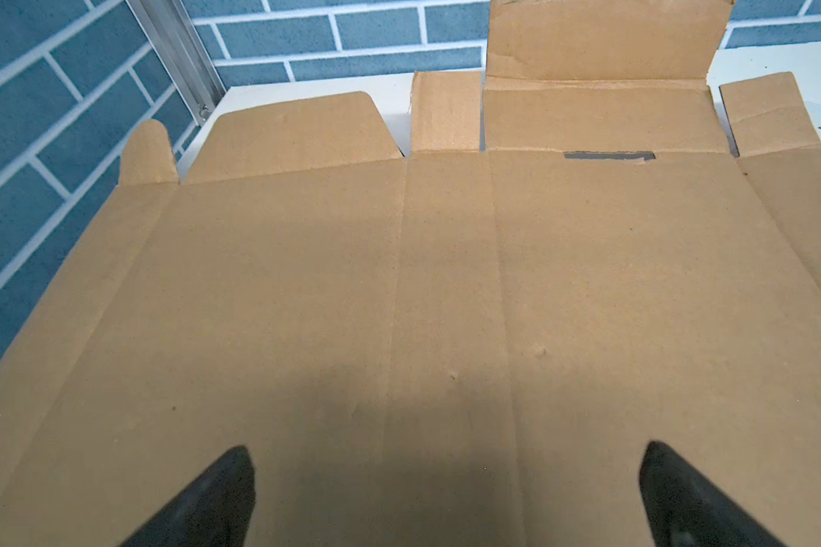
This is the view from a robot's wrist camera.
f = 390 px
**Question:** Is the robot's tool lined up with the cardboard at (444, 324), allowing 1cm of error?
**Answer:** no

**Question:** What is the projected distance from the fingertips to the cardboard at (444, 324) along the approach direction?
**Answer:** 8.9cm

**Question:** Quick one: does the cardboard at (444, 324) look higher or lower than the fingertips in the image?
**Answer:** higher

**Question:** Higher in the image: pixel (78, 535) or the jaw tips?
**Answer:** the jaw tips

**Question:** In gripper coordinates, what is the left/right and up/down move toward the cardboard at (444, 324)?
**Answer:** right by 0.3cm, down by 3.3cm

